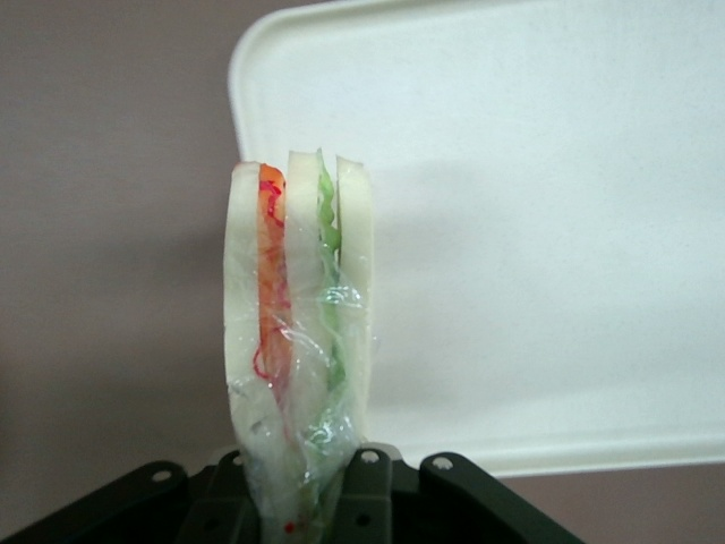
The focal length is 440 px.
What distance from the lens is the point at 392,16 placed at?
21.8cm

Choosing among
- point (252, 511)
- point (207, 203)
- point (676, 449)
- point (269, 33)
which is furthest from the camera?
point (676, 449)

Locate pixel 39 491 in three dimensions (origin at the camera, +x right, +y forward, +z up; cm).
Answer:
(-22.1, 29.6, -14.4)

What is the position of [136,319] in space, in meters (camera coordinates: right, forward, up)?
(-0.138, 0.263, -0.025)

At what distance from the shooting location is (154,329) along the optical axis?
0.264m

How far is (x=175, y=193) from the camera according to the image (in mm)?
244

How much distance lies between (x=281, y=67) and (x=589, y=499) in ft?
1.025

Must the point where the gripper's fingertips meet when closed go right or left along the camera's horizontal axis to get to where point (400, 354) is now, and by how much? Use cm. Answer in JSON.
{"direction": "right", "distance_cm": 3.3}

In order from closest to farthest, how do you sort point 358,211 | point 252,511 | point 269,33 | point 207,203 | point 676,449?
point 252,511 → point 358,211 → point 269,33 → point 207,203 → point 676,449

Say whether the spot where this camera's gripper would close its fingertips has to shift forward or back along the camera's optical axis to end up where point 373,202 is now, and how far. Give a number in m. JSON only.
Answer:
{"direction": "forward", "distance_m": 0.075}

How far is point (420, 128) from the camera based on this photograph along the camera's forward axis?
22.9 cm

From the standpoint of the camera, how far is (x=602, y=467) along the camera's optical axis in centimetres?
26.9

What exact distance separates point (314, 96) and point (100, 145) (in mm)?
122

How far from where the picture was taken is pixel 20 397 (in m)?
0.280

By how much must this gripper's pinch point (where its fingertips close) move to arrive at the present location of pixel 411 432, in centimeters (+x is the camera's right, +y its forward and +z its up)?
(4.0, 10.6, -4.2)

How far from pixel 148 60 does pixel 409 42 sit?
136mm

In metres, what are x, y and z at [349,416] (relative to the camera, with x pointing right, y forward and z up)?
(-0.005, 0.129, -0.041)

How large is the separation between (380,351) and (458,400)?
56 mm

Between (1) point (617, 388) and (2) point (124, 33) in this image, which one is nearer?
(2) point (124, 33)

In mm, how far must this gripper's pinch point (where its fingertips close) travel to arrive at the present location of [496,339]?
127

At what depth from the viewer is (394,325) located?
0.254 m

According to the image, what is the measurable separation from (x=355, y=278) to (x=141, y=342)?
19.1 centimetres

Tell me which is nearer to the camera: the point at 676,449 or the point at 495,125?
the point at 495,125

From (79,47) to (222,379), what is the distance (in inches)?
7.76

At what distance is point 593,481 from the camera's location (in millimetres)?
272

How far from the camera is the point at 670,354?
252 mm

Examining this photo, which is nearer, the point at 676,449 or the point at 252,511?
the point at 252,511
